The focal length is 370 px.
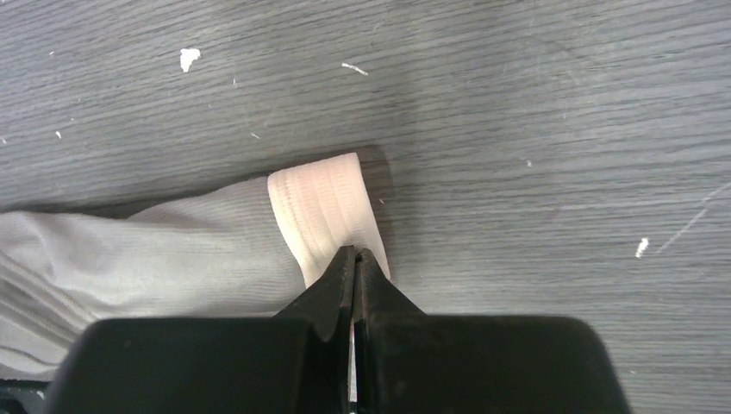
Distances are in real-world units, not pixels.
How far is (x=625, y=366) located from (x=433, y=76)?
0.15 m

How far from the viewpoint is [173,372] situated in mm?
32

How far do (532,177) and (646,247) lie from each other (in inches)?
2.00

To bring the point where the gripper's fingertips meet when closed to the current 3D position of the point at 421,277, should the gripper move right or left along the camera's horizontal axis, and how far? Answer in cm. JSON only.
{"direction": "right", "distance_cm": 2.9}

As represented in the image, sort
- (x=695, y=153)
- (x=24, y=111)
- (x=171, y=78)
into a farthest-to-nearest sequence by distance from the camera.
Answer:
(x=24, y=111), (x=171, y=78), (x=695, y=153)

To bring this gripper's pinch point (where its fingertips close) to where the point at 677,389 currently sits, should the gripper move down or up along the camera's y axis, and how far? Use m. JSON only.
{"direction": "down", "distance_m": 0.060}

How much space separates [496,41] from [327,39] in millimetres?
56

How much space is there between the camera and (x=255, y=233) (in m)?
0.15

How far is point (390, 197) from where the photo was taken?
0.491 feet

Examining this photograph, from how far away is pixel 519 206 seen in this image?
140 mm

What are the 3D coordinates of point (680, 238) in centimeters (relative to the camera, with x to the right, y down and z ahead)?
(11.5, 1.0, 13.3)

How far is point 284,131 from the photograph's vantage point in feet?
0.48

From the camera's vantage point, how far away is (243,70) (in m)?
0.14

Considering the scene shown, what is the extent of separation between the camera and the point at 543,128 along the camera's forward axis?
12.6 centimetres

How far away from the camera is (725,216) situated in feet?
0.41

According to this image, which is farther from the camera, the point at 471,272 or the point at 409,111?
the point at 471,272

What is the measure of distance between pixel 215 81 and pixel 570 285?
0.531 ft

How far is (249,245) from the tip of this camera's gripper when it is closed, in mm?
44

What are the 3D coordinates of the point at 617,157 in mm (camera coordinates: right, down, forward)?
(87, -18, 125)

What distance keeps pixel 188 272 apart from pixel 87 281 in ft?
0.18

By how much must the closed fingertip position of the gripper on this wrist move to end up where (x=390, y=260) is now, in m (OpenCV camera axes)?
(0.016, 0.003, 0.014)

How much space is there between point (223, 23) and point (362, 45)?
51mm

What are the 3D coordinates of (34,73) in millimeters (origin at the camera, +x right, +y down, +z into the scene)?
(-140, -59, 158)

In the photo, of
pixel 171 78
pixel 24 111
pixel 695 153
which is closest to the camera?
pixel 695 153

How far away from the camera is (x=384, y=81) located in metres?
0.13

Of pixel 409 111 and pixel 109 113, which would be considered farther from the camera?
pixel 109 113
